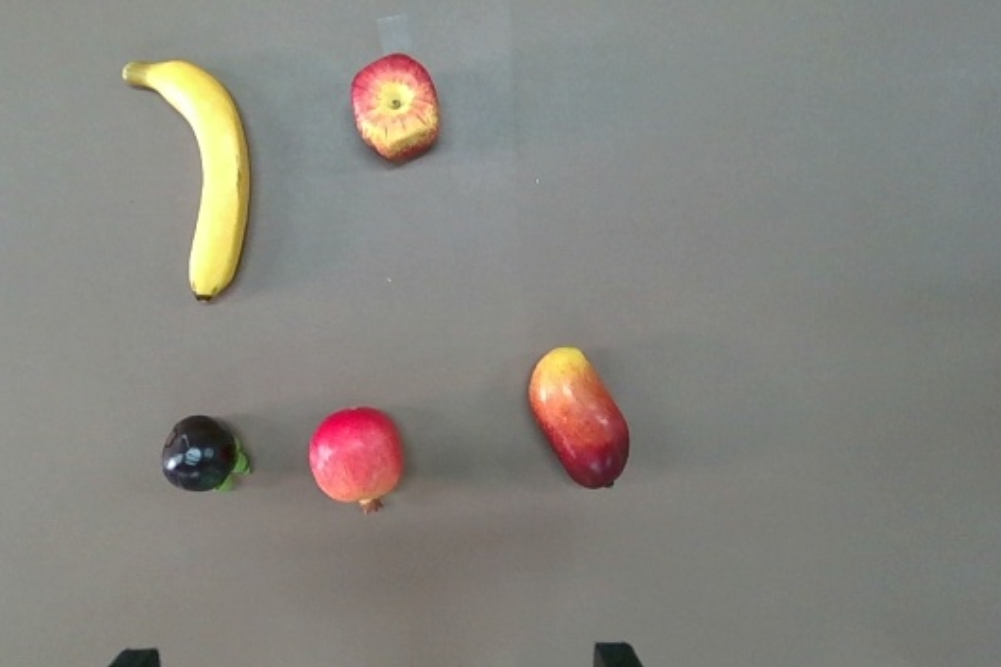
1. The elongated red-yellow fruit at x=576, y=410: how wide?
6.0 cm
2. How long is the elongated red-yellow fruit at x=576, y=410 from one end to the other?
11.7 cm
3. How much distance separates the camera from the apple at x=395, y=104?
54.0 cm
4. how wide the apple at x=395, y=104 is?
6.3 cm
5. Compute the norm of the vector from the elongated red-yellow fruit at x=576, y=410 to the gripped yellow banana at x=186, y=85.
39.5 cm
